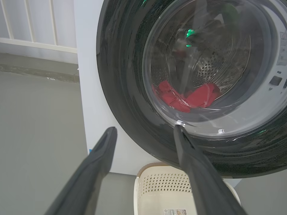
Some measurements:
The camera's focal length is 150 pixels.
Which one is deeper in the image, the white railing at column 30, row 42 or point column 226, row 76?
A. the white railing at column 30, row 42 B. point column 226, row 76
A
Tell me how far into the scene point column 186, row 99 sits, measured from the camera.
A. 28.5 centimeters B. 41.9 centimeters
B
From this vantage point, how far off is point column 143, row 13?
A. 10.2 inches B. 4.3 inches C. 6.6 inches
A
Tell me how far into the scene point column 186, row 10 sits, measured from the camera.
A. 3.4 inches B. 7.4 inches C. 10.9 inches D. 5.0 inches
C
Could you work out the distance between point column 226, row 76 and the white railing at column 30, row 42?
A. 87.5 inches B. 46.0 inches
B
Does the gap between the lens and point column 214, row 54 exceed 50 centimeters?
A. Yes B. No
B
